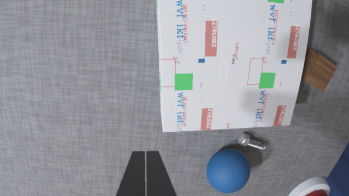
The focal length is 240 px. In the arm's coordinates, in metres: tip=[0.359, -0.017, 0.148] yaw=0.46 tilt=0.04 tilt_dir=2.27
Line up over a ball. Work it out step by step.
Ball: pixel (228, 170)
Where the gripper would land: (145, 63)
Offset right in the image ≈ 0.093 m
Offset up in the image ≈ -0.110 m
Image right, in the arm's axes = (cos(yaw), sin(yaw)) = (cos(0.46), sin(0.46)) = (0.896, 0.444)
Image up, in the arm's axes = (-sin(yaw), cos(yaw)) = (-0.444, 0.896)
Move = offset right × image right + offset up × image up = 0.093 × (0.896, 0.444) + (-0.110) × (-0.444, 0.896) = (0.132, -0.057) m
New position = tip + move = (0.359, -0.017) + (0.132, -0.057) = (0.491, -0.074) m
Length of the move = √(0.132² + (-0.057)²) = 0.144 m
Lined up before the move (within 0.02 m)? 0.144 ≥ 0.02, so no
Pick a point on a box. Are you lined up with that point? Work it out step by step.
Box: pixel (230, 56)
Where the gripper would land: (145, 63)
Offset right in the image ≈ 0.075 m
Offset up in the image ≈ 0.021 m
Image right, in the arm's axes = (cos(yaw), sin(yaw)) = (cos(0.46), sin(0.46)) = (0.896, 0.444)
Image up, in the arm's axes = (-sin(yaw), cos(yaw)) = (-0.444, 0.896)
Move = offset right × image right + offset up × image up = 0.075 × (0.896, 0.444) + 0.021 × (-0.444, 0.896) = (0.058, 0.052) m
New position = tip + move = (0.359, -0.017) + (0.058, 0.052) = (0.417, 0.035) m
Length of the move = √(0.058² + 0.052²) = 0.078 m
Lined up (within 0.02 m)? 0.078 ≥ 0.02, so no
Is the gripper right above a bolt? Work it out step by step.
Bolt: pixel (251, 141)
Where the gripper would land: (145, 63)
Offset right in the image ≈ 0.133 m
Offset up in the image ≈ -0.097 m
Image right, in the arm's axes = (cos(yaw), sin(yaw)) = (cos(0.46), sin(0.46)) = (0.896, 0.444)
Image up, in the arm's axes = (-sin(yaw), cos(yaw)) = (-0.444, 0.896)
Move = offset right × image right + offset up × image up = 0.133 × (0.896, 0.444) + (-0.097) × (-0.444, 0.896) = (0.162, -0.028) m
New position = tip + move = (0.359, -0.017) + (0.162, -0.028) = (0.521, -0.045) m
Length of the move = √(0.162² + (-0.028)²) = 0.164 m
Lined up (within 0.02 m)? 0.164 ≥ 0.02, so no
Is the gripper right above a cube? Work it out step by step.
Cube: pixel (317, 70)
Where the gripper would land: (145, 63)
Offset right in the image ≈ 0.184 m
Offset up in the image ≈ 0.011 m (as if seen from straight overhead; perspective puts the point's pixel below the landing spot)
Image right, in the arm's axes = (cos(yaw), sin(yaw)) = (cos(0.46), sin(0.46)) = (0.896, 0.444)
Image up, in the arm's axes = (-sin(yaw), cos(yaw)) = (-0.444, 0.896)
Move = offset right × image right + offset up × image up = 0.184 × (0.896, 0.444) + 0.011 × (-0.444, 0.896) = (0.160, 0.092) m
New position = tip + move = (0.359, -0.017) + (0.160, 0.092) = (0.519, 0.075) m
Length of the move = √(0.160² + 0.092²) = 0.185 m
Lined up (within 0.02 m)? 0.185 ≥ 0.02, so no
